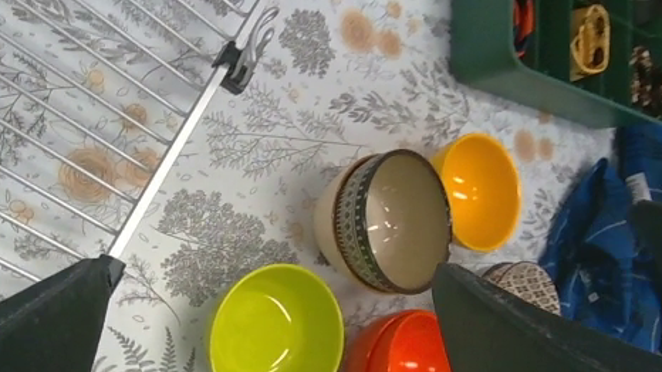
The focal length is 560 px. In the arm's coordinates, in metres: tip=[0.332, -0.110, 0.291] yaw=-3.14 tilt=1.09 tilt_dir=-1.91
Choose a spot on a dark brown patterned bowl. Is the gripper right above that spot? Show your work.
Dark brown patterned bowl: at (391, 209)
Spot straight below the gripper: (58, 268)
Error right in the image: about 0.235 m
Error up in the image: about 0.050 m
Image right, in the arm's axes = (cos(yaw), sin(yaw)) = (cos(-3.14), sin(-3.14)) = (-1.000, -0.002)
Image up, in the arm's axes = (-sin(yaw), cos(yaw)) = (0.002, -1.000)
Move = error right * image right + error up * image up = 0.235 * (-1.000, -0.002) + 0.050 * (0.002, -1.000) = (-0.235, -0.050) m
Target = tip + move = (0.332, -0.110) + (-0.235, -0.050) = (0.097, -0.160) m
Distance to move = sqrt((-0.235)^2 + (-0.050)^2) = 0.240 m
Lined up (within 0.02 m)? 0.240 >= 0.02, so no
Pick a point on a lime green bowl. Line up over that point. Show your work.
Lime green bowl: at (277, 321)
Spot straight below the gripper: (58, 268)
Error right in the image: about 0.170 m
Error up in the image: about -0.041 m
Image right, in the arm's axes = (cos(yaw), sin(yaw)) = (cos(-3.14), sin(-3.14)) = (-1.000, -0.002)
Image up, in the arm's axes = (-sin(yaw), cos(yaw)) = (0.002, -1.000)
Move = error right * image right + error up * image up = 0.170 * (-1.000, -0.002) + (-0.041) * (0.002, -1.000) = (-0.170, 0.041) m
Target = tip + move = (0.332, -0.110) + (-0.170, 0.041) = (0.162, -0.069) m
Distance to move = sqrt((-0.170)^2 + 0.041^2) = 0.175 m
Lined up to begin with (within 0.02 m)? 0.175 >= 0.02, so no
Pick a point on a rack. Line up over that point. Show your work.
Rack: at (44, 20)
Spot straight below the gripper: (58, 268)
Error right in the image: about -0.020 m
Error up in the image: about 0.169 m
Image right, in the arm's axes = (cos(yaw), sin(yaw)) = (cos(-3.14), sin(-3.14)) = (-1.000, -0.002)
Image up, in the arm's axes = (-sin(yaw), cos(yaw)) = (0.002, -1.000)
Move = error right * image right + error up * image up = -0.020 * (-1.000, -0.002) + 0.169 * (0.002, -1.000) = (0.020, -0.169) m
Target = tip + move = (0.332, -0.110) + (0.020, -0.169) = (0.352, -0.279) m
Distance to move = sqrt(0.020^2 + (-0.169)^2) = 0.170 m
Lined up to begin with (within 0.02 m)? 0.170 >= 0.02, so no
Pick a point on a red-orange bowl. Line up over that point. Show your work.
Red-orange bowl: at (362, 347)
Spot straight below the gripper: (58, 268)
Error right in the image: about 0.226 m
Error up in the image: about -0.060 m
Image right, in the arm's axes = (cos(yaw), sin(yaw)) = (cos(-3.14), sin(-3.14)) = (-1.000, -0.002)
Image up, in the arm's axes = (-sin(yaw), cos(yaw)) = (0.002, -1.000)
Move = error right * image right + error up * image up = 0.226 * (-1.000, -0.002) + (-0.060) * (0.002, -1.000) = (-0.226, 0.060) m
Target = tip + move = (0.332, -0.110) + (-0.226, 0.060) = (0.106, -0.050) m
Distance to move = sqrt((-0.226)^2 + 0.060^2) = 0.234 m
Lined up to begin with (within 0.02 m)? 0.234 >= 0.02, so no
